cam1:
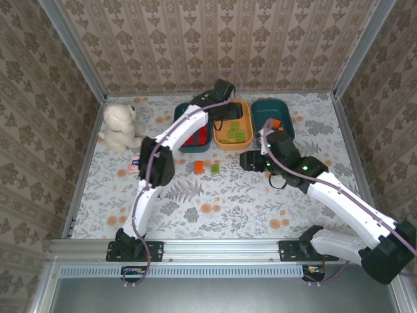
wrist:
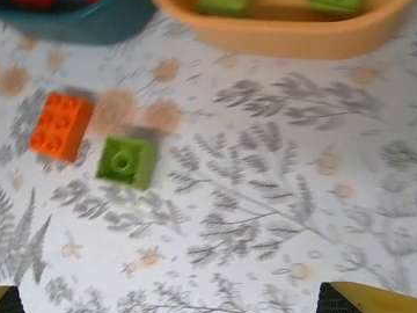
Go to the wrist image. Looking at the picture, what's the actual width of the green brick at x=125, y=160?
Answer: Edge to edge, the green brick at x=125, y=160 spans 0.037m.
